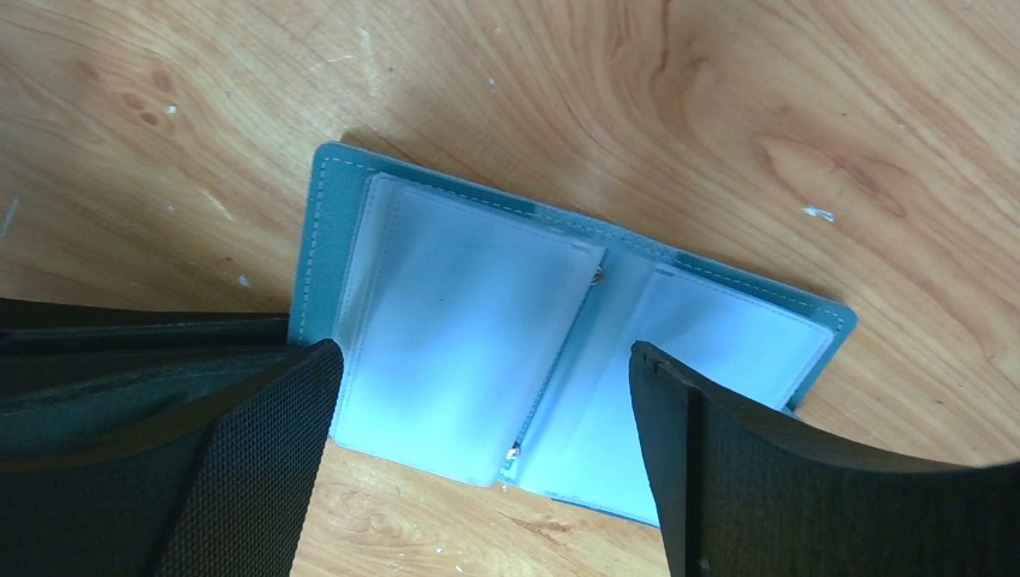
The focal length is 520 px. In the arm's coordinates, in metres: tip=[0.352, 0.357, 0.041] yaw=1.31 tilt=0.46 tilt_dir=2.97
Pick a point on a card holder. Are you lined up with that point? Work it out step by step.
Card holder: at (469, 279)
Where the gripper would land: (484, 352)
Offset right in the image ≈ -0.004 m
Offset up in the image ≈ 0.023 m
Image right, in the arm's axes = (cos(yaw), sin(yaw)) = (cos(1.31), sin(1.31)) = (0.258, 0.966)
Image up, in the arm's axes = (-sin(yaw), cos(yaw)) = (-0.966, 0.258)
Move = offset right * image right + offset up * image up = -0.004 * (0.258, 0.966) + 0.023 * (-0.966, 0.258) = (-0.023, 0.002) m
Target = tip + move = (0.352, 0.357) + (-0.023, 0.002) = (0.329, 0.359) m
Length of the move = sqrt((-0.023)^2 + 0.002^2) = 0.023 m
Lined up (within 0.02 m)? 0.023 >= 0.02, so no
